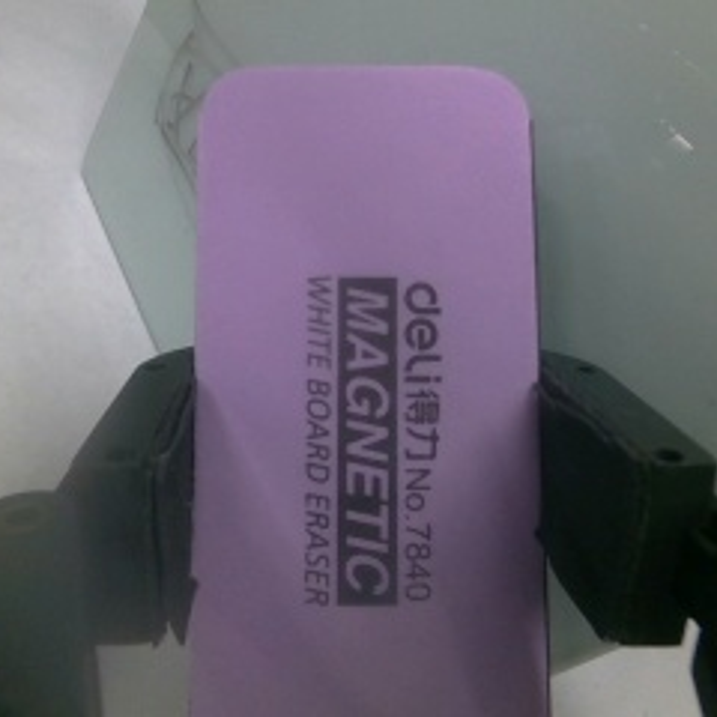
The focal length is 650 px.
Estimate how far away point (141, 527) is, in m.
0.069
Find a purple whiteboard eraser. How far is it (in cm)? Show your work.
Pixel: (368, 616)
Opposite edges: (198, 392), (533, 392)
Size in pixels = 533 − 198 = 335 px
Physical size ≈ 4.4 cm
Depth = focal length × physical size / size in pixels = 650 × 4.4 / 335 = 8.5 cm
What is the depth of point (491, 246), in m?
0.084
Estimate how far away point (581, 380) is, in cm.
8.4
